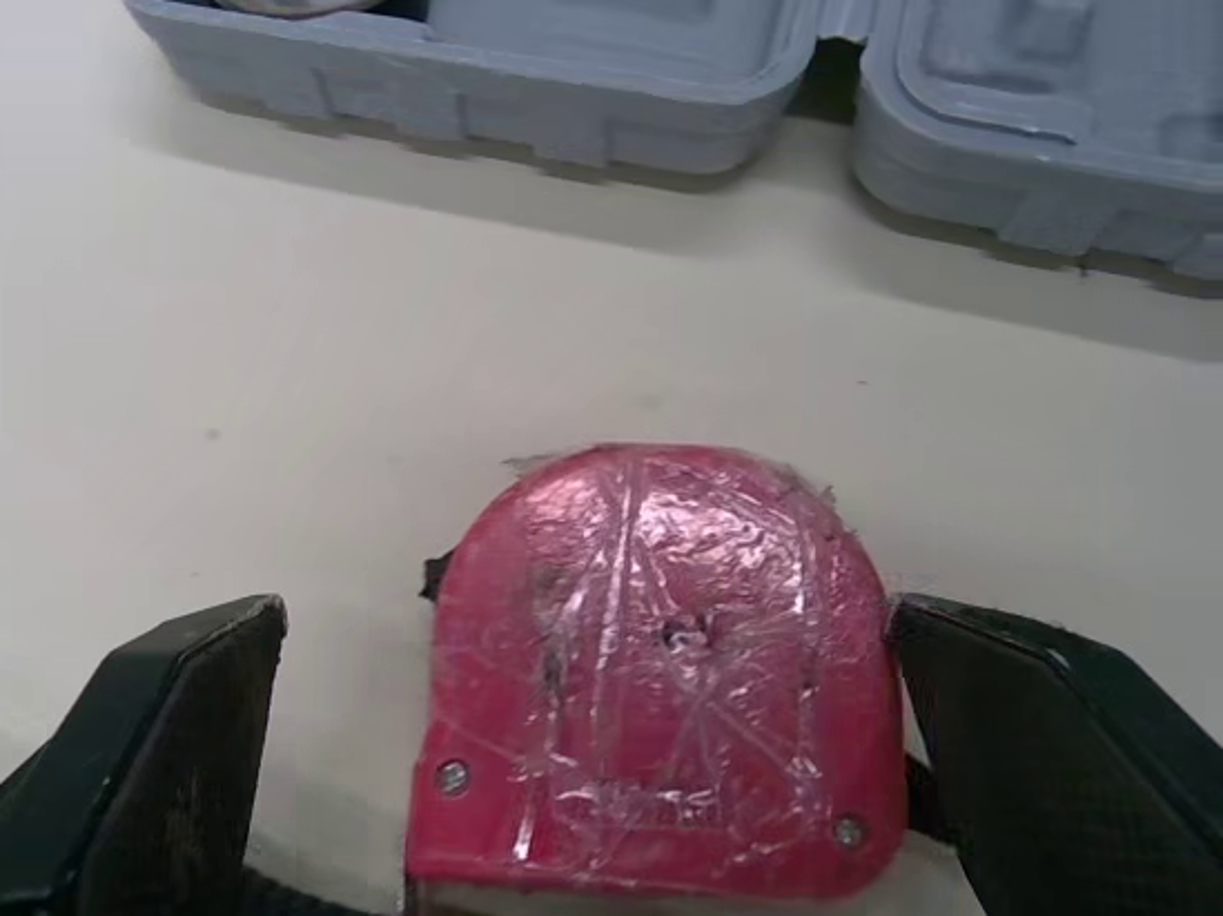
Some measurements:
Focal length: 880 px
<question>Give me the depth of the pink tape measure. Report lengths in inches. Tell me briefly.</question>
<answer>3.9 inches from the camera.</answer>
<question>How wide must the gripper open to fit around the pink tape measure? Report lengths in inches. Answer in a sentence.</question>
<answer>My estimate is 2.1 inches.</answer>
